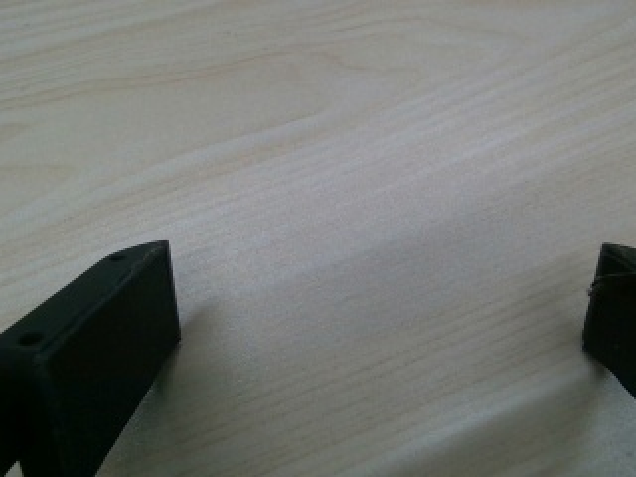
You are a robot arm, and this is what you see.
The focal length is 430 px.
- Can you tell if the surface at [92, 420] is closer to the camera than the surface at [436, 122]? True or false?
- True
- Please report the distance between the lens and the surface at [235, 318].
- Looking through the camera, the surface at [235, 318] is about 10.0 centimeters away.
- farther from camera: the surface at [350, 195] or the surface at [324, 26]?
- In this photo, of the surface at [350, 195] and the surface at [324, 26], the more distant one is the surface at [324, 26].
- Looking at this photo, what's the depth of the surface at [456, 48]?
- In camera coordinates, the surface at [456, 48] has a depth of 13.8 centimeters.
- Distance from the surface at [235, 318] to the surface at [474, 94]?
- As the crow flies, the surface at [474, 94] to the surface at [235, 318] is 9.5 centimeters.
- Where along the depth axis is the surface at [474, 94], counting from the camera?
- The camera depth at the surface at [474, 94] is 12.8 centimeters.
